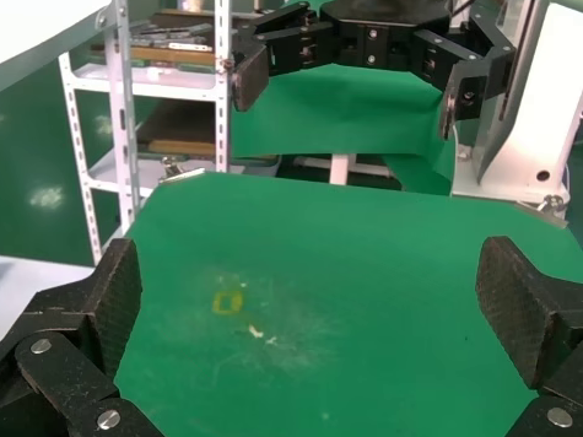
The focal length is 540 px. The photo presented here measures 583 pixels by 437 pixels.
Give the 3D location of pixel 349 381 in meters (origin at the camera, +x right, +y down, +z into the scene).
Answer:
(0.050, 0.144, 0.473)

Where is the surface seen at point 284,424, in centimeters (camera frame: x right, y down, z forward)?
(-0.7, 16.6, 42.9)

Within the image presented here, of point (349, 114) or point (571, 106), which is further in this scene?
point (571, 106)

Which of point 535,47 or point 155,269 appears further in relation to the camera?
point 535,47

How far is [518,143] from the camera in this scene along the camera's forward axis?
1.636 m

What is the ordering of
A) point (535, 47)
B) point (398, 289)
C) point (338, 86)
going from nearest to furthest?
point (398, 289)
point (338, 86)
point (535, 47)

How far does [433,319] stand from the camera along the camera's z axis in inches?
21.61

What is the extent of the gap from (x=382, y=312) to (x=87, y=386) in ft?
1.574

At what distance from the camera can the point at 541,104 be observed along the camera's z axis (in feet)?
5.147

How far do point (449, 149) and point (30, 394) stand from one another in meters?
1.136

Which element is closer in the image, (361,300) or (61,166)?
(361,300)

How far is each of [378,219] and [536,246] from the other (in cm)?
19.6

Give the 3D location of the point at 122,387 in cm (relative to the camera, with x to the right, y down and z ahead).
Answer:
(-14.3, 14.2, 44.4)

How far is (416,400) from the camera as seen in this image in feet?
1.513

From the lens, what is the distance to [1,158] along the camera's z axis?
2.126 m

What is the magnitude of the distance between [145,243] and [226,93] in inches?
26.09

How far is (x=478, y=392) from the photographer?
476mm

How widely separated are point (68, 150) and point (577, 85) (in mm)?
1886

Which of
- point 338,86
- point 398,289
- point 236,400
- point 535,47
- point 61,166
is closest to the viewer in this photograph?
point 236,400

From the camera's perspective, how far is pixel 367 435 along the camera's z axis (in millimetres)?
429

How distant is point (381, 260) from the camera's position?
62.0cm

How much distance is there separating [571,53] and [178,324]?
1.426 meters

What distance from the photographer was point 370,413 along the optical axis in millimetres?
447
